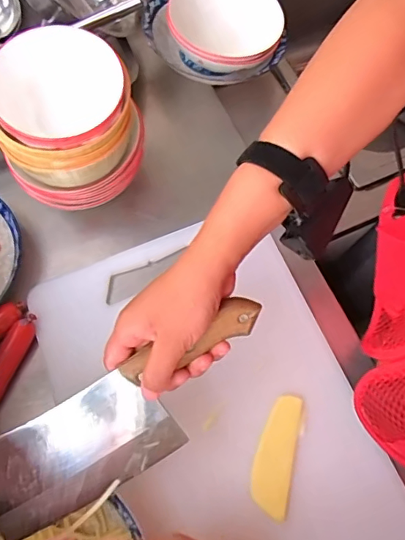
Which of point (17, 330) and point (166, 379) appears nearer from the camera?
point (166, 379)

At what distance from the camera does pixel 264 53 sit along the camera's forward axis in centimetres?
62.3

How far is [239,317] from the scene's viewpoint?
0.383 meters

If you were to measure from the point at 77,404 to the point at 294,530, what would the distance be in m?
0.246

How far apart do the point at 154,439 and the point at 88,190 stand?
272 mm

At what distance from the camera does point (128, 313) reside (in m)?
0.380

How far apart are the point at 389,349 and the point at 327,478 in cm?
15.1

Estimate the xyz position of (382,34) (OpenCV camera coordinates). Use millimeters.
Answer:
(122, -163, 324)

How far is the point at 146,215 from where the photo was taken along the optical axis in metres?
0.633

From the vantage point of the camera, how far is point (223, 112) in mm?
705

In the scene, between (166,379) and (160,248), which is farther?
(160,248)

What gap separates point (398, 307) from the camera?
0.501 metres

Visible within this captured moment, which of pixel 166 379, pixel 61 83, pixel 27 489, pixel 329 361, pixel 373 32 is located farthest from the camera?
pixel 329 361

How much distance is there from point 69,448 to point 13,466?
0.157ft

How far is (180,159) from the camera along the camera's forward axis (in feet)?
2.233

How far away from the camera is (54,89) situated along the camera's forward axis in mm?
492

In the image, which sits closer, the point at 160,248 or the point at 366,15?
the point at 366,15

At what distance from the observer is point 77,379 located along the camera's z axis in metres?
0.542

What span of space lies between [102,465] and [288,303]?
0.272 m

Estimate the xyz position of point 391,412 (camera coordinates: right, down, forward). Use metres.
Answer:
(0.161, 0.118, 0.442)

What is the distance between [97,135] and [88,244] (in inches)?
7.02

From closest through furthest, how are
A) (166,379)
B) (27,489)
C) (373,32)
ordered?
(373,32) → (166,379) → (27,489)

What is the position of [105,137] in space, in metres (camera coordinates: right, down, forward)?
(-0.097, -0.133, 0.470)
